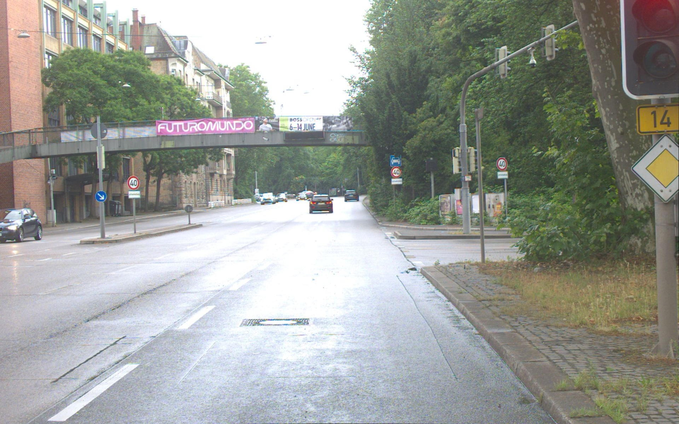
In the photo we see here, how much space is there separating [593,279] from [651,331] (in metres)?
7.01

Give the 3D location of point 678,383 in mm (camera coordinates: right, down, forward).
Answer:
(2510, 1283, 8912)

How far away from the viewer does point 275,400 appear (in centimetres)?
912

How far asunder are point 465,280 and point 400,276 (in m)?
2.73

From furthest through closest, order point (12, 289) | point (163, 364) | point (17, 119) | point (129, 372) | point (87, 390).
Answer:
point (17, 119)
point (12, 289)
point (163, 364)
point (129, 372)
point (87, 390)

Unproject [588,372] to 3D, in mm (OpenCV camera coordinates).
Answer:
(1975, 1287, 9541)

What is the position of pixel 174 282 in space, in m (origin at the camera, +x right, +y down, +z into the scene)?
(-2.99, 1.36, 22.21)

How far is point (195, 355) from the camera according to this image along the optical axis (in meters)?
11.7

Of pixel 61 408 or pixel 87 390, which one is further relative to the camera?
pixel 87 390

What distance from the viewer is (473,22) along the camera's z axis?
222 feet

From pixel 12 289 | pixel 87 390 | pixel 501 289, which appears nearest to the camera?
pixel 87 390

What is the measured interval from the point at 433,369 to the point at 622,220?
13377mm

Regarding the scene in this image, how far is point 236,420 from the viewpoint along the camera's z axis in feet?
27.7

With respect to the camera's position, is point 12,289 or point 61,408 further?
point 12,289

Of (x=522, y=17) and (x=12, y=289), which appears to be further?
(x=522, y=17)

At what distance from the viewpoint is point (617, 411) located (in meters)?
7.67

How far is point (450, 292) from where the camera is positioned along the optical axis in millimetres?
18620

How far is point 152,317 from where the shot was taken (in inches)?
607

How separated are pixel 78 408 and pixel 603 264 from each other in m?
14.2

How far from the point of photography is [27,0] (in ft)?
262

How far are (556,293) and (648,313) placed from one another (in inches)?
126

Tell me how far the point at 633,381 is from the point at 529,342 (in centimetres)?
234

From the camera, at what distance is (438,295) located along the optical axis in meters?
17.8
